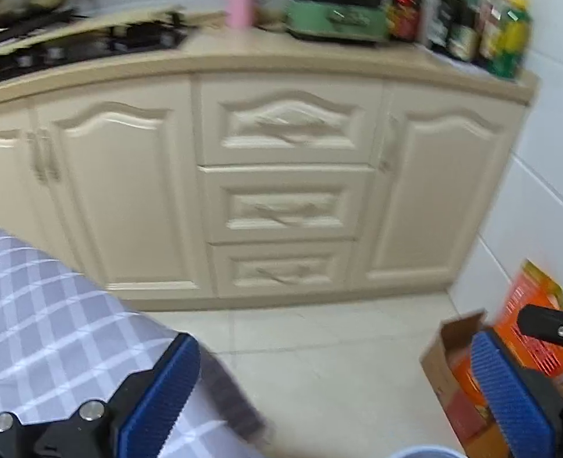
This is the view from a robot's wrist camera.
How far is point x=371, y=93 from where the picture was taken? (in inches)
It's 27.6in away.
How far is point x=270, y=414 from where the picture was taken? (in inches)
It's 33.7in away.
How far is point x=401, y=364 from where the picture was taken? (in inches)
It's 38.6in away.
